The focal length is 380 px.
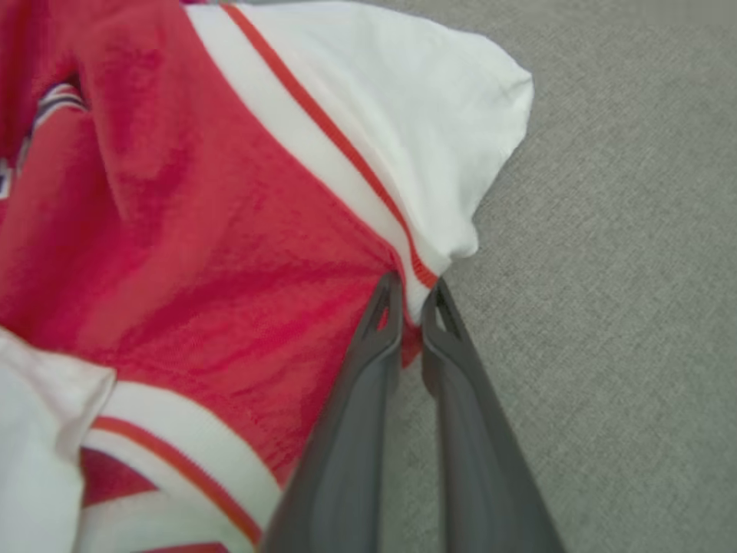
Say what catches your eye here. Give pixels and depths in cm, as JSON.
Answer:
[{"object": "garment", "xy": [177, 231], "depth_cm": 10.9}]

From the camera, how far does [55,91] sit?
0.109 meters

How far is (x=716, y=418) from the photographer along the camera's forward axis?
0.129 m

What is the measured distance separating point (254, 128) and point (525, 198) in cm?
10.5

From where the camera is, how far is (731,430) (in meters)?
0.128

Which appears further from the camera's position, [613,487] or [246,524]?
[613,487]

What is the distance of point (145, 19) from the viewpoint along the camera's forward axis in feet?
0.349

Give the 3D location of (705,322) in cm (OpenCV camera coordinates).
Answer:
(13.6, 1.9, 13.8)

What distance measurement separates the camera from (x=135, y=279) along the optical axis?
0.111m

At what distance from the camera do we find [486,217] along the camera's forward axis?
0.472ft

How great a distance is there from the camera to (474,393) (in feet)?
0.223

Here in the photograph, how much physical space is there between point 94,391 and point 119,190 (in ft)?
0.180

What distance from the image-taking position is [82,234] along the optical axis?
112 mm

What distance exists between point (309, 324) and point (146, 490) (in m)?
0.058

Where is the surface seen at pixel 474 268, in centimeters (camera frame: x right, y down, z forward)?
(3.9, -0.3, 13.6)

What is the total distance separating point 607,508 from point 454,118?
143 millimetres
